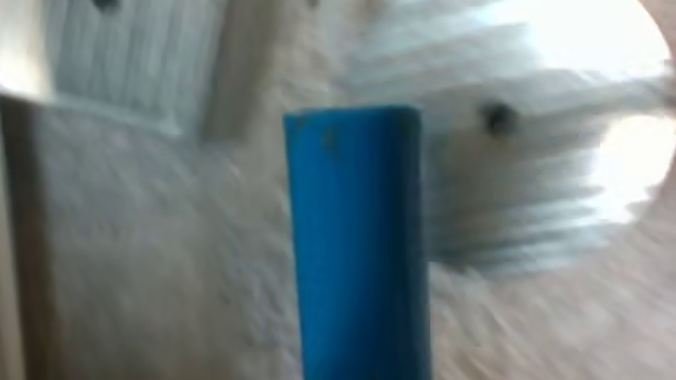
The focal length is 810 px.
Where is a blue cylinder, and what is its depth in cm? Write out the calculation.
Position in the image: (352, 157)
Endpoints: (302, 338), (428, 332)
Apparent size = √((428 - 302)² + (338 - 332)²) = 126 px
Physical size ≈ 1.4 cm
Distance from the camera = focal length · physical size / apparent size = 810 · 1.4 / 126 = 9.0 cm
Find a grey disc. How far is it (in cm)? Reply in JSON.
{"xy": [534, 67], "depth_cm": 11.9}
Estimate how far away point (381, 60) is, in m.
0.124
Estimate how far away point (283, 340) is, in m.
0.169
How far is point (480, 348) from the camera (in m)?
0.160
